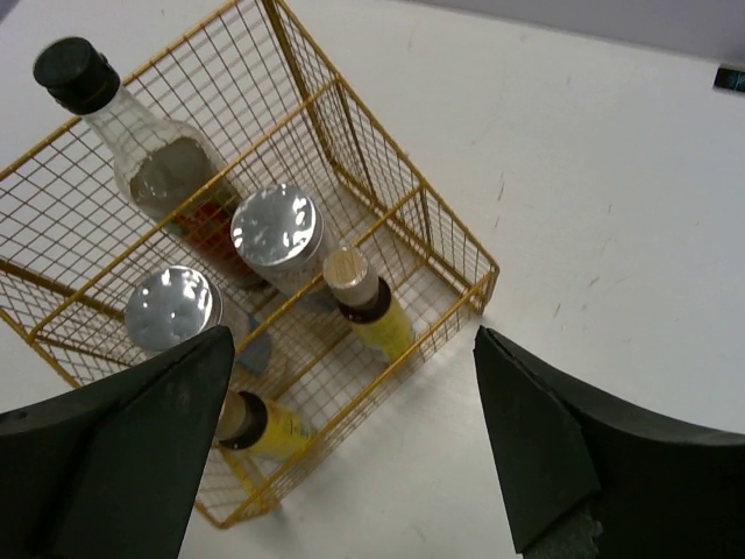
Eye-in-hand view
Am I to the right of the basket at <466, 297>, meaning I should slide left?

No.

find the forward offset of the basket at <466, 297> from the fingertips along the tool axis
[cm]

11.8 cm.

